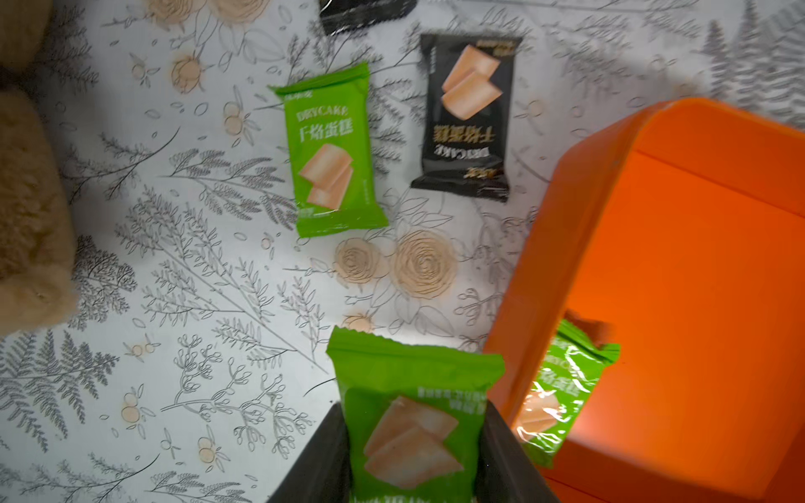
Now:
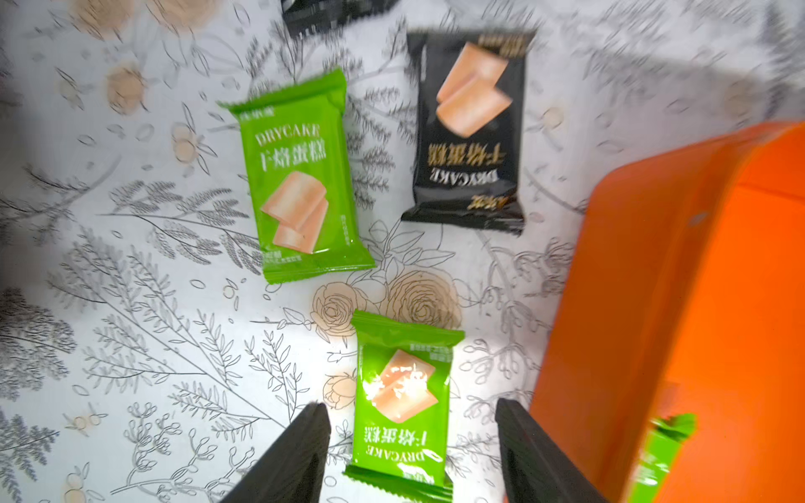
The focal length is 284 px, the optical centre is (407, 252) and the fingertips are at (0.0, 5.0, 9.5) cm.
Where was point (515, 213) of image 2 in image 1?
[502, 184]
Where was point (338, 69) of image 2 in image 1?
[363, 62]
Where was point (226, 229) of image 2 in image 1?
[265, 191]
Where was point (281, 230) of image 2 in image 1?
[314, 191]
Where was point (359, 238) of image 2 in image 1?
[375, 201]
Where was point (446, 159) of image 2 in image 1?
[448, 137]
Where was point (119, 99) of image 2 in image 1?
[181, 80]
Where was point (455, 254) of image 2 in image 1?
[453, 217]
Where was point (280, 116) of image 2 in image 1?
[317, 98]
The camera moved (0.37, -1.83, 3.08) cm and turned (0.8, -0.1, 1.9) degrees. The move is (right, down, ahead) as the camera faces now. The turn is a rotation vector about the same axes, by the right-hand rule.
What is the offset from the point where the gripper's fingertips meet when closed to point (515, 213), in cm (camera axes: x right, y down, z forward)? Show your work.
Match in image 1: (502, 184)
Lens distortion: small, but non-square pixels can throw off triangulation
Estimated depth ≈ 12.2 cm
Right of the camera = (x − centre x) × depth ÷ focal length = (515 − 407) × 12.2 ÷ 284 = 4.6 cm
Down from the camera = (y − centre y) × depth ÷ focal length = (213 − 252) × 12.2 ÷ 284 = -1.7 cm
From the fingertips = (right, down, depth) − fingertips = (4.6, -1.7, 12.2) − (0.0, 5.0, 9.5) = (4.6, -6.7, 2.7) cm
Between the fingers? no
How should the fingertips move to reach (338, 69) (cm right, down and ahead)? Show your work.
Match in image 1: (363, 62)
Lens distortion: small
Corrected for the turn = (363, 62) rotated by (-0.8, 0.1, -1.9) degrees = (358, 69)
Parallax in x = 358 − 338 = 20 px
Pixels from centre = 358 − 407 = -49 px
Depth = (focal length × move right − pixels from centre × move ahead) ÷ parallax = (284 × 0.37 − (-49) × 3.08) ÷ 20 = (105.08 − (-150.92)) ÷ 20 = 256 ÷ 20 = 12.8 cm
Right of the camera ≈ -3.1 cm
Down from the camera ≈ -7.8 cm
From the fingertips = (right, down, depth) − fingertips = (-3.1, -7.8, 12.8) − (0.0, 5.0, 9.5) = (-3.1, -12.8, 3.3) cm
Between the fingers? no
